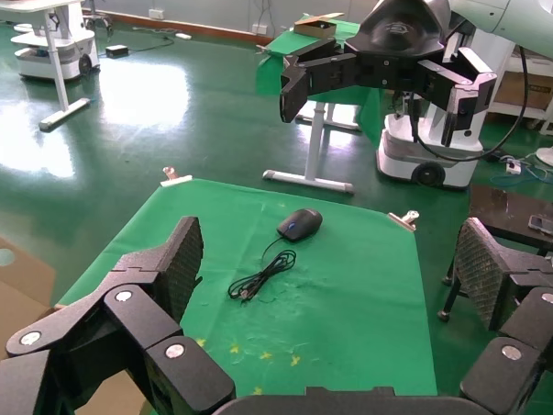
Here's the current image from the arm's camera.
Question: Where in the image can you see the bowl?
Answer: not in view

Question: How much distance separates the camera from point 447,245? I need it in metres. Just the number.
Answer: 1.94

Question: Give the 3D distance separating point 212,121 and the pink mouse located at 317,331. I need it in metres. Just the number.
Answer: not in view

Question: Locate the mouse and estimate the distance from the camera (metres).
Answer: 300,224, 0.83 meters

